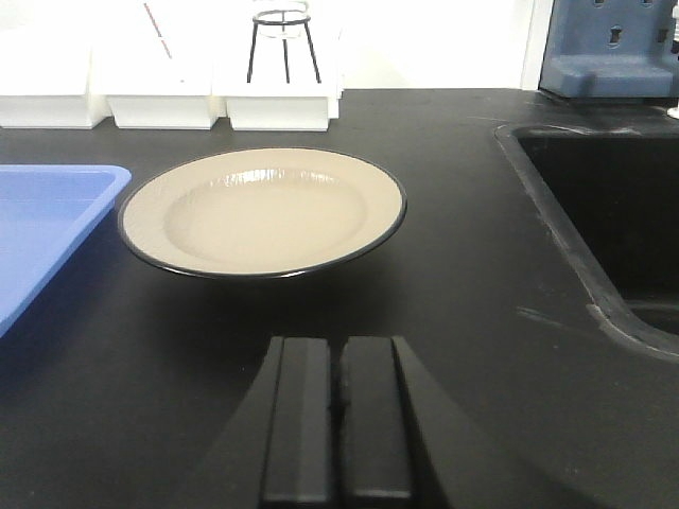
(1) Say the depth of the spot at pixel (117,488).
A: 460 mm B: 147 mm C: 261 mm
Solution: C
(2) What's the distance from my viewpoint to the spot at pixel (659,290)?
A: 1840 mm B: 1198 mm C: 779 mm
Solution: C
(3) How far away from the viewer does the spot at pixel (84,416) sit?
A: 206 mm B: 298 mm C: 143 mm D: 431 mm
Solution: B
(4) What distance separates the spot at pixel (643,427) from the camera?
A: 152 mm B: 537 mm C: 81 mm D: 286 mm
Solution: D
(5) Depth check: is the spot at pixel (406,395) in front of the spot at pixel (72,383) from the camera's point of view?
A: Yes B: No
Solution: A
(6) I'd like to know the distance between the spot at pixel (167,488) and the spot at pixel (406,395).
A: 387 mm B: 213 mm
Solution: B
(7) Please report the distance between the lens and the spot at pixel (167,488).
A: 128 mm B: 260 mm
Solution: B
